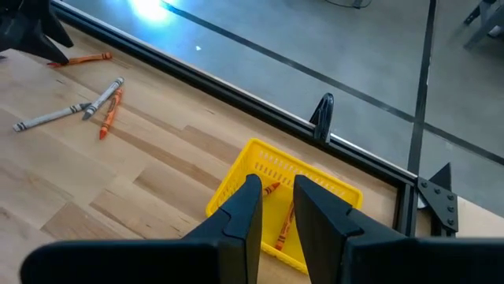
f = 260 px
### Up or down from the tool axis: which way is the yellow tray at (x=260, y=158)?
Down.

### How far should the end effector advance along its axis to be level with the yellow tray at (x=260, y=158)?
About 20.9 centimetres.

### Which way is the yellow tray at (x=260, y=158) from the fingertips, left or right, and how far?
Left 0.7 centimetres.

